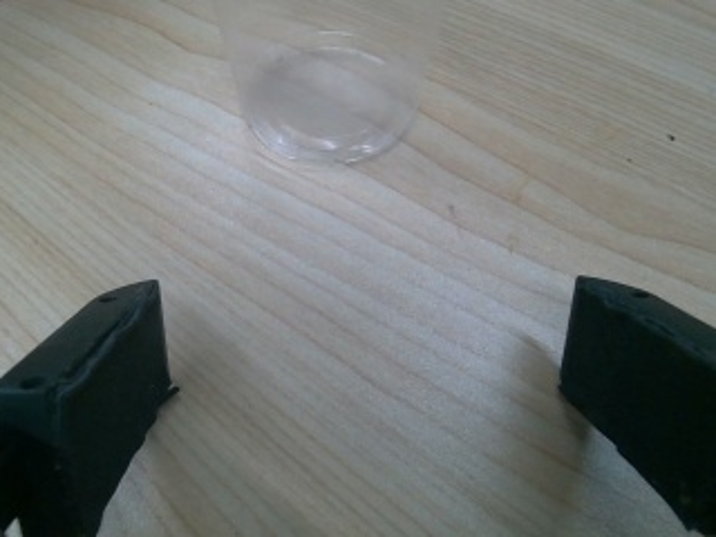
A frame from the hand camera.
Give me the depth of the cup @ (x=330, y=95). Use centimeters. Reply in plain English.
From the lens, the cup @ (x=330, y=95) is about 12.9 cm away.
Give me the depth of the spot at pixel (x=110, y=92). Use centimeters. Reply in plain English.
From the lens, the spot at pixel (x=110, y=92) is about 13.6 cm away.
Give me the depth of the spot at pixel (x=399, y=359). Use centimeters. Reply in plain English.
From the lens, the spot at pixel (x=399, y=359) is about 10.3 cm away.
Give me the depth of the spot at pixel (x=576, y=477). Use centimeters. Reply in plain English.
From the lens, the spot at pixel (x=576, y=477) is about 9.5 cm away.
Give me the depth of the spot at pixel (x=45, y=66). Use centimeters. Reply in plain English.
From the lens, the spot at pixel (x=45, y=66) is about 14.0 cm away.
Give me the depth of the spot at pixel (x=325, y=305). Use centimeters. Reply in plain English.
From the lens, the spot at pixel (x=325, y=305) is about 10.8 cm away.
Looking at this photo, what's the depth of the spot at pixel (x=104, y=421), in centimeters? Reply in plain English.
The z-distance from the camera to the spot at pixel (x=104, y=421) is 6.1 cm.
